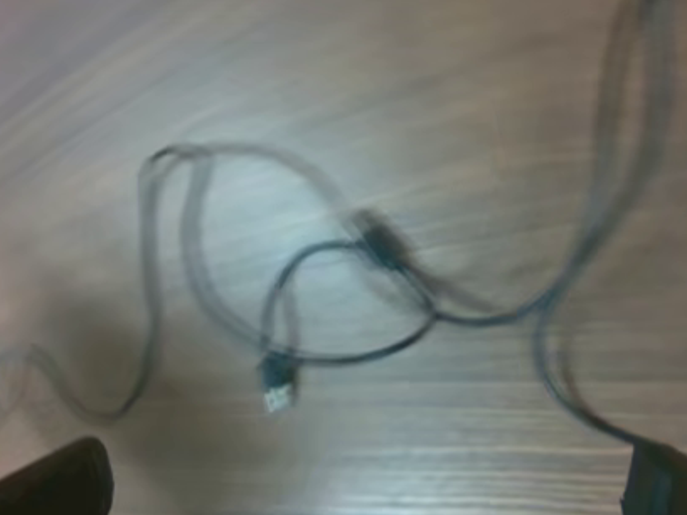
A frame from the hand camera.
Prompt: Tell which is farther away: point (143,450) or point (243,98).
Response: Point (143,450).

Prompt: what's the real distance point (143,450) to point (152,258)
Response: 140 millimetres.

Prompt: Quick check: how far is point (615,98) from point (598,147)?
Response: 19 millimetres.

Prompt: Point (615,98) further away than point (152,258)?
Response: No.

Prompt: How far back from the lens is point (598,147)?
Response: 211 millimetres.

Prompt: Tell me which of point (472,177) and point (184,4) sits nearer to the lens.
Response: Point (472,177).

